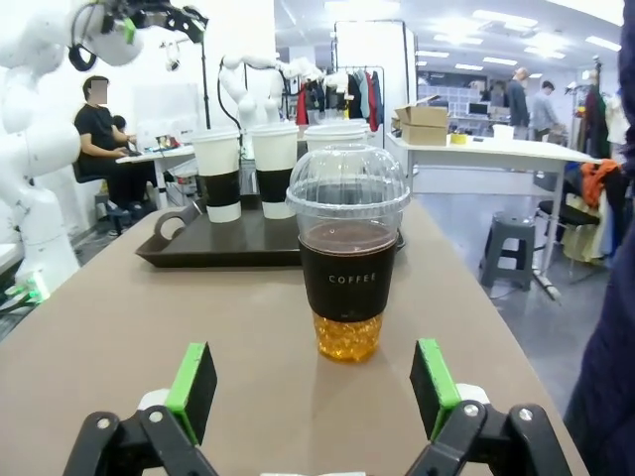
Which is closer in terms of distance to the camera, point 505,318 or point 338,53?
point 505,318

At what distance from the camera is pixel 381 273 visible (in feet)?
0.870

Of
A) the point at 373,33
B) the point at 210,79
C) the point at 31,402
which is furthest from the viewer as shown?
the point at 373,33

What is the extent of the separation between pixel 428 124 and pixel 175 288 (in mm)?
1450

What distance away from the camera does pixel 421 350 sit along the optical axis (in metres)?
0.123

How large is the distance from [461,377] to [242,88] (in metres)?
2.291

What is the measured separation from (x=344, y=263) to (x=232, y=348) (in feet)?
0.498

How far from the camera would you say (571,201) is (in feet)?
7.418

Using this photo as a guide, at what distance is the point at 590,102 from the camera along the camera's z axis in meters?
2.827

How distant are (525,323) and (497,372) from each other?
5.585 feet

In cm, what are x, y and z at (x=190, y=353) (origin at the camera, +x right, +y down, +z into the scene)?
(-4.6, 3.9, 12.1)

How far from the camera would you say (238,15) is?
317.3cm

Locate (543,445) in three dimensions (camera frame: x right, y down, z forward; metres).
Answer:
(0.060, 0.053, 0.071)

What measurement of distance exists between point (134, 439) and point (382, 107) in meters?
4.359

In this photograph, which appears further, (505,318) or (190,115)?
(190,115)

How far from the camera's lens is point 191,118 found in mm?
2346

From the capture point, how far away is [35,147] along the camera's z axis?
546 millimetres

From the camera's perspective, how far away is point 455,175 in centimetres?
428.0

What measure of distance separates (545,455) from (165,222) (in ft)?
2.112

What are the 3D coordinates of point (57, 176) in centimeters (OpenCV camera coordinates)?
(-240.2, -65.5, 264.6)

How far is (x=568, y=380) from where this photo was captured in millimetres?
1243

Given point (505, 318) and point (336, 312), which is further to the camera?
point (505, 318)

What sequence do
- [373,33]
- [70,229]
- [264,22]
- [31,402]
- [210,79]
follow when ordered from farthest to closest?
[373,33], [264,22], [70,229], [210,79], [31,402]
